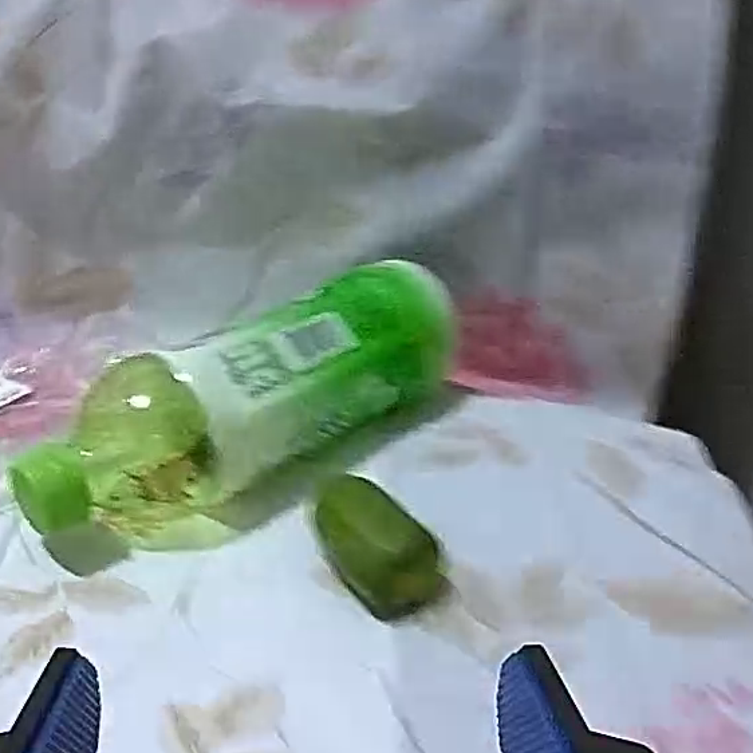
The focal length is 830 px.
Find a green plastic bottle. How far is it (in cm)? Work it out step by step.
Location: (169, 433)
Opposite edges: (208, 338), (261, 475)
Size in the image = √((261 − 208)² + (475 − 338)²) = 147 px
True size ≈ 5.6 cm
Distance = focal length × true size ÷ size in the image = 830 × 5.6 ÷ 147 = 31.6 cm
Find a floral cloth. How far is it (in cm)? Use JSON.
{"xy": [66, 63], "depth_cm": 37.2}
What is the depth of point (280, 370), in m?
0.321
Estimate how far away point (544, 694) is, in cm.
9.9
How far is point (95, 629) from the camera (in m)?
0.272
